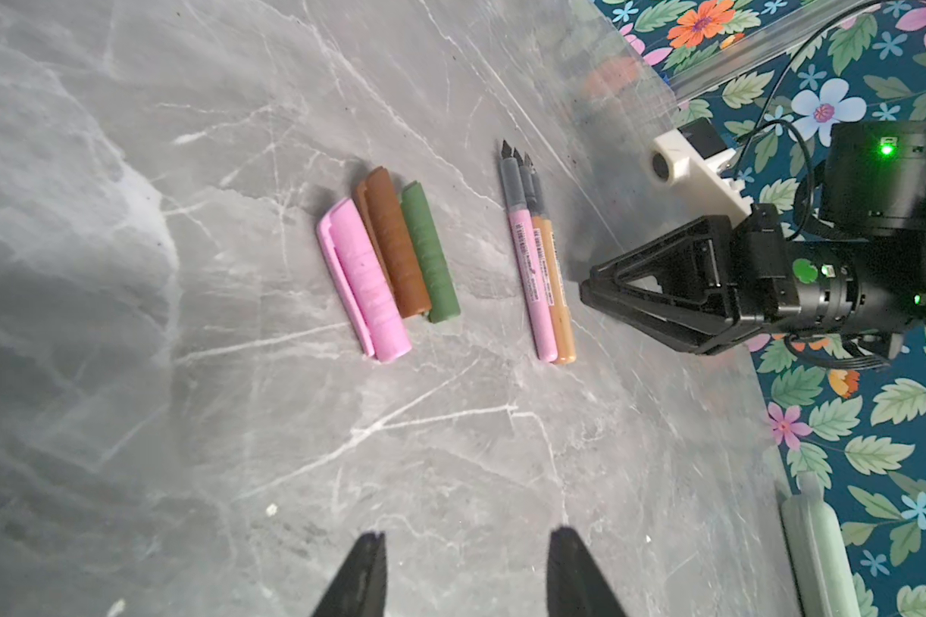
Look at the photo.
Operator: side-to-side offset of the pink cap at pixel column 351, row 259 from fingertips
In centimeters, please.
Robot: left: 4.1
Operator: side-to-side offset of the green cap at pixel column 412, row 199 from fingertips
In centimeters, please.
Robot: left: 2.3
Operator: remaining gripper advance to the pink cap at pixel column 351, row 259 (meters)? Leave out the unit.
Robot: 0.105
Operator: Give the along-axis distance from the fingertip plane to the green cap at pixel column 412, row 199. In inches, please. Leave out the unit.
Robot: 5.7
